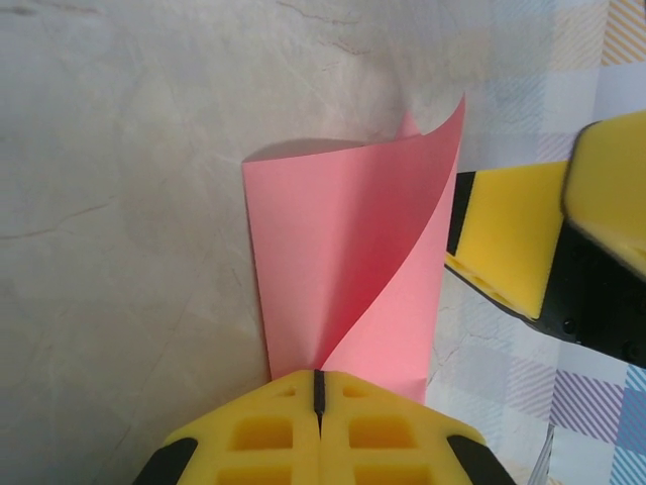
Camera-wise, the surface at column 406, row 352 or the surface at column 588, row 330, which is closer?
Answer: The surface at column 406, row 352, it seems.
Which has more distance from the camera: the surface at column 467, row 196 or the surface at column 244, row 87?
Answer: The surface at column 467, row 196 is farther.
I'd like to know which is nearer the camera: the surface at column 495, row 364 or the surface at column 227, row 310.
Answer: The closer one is the surface at column 227, row 310.
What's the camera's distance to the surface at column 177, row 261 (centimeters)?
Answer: I'd estimate 6.9 cm.
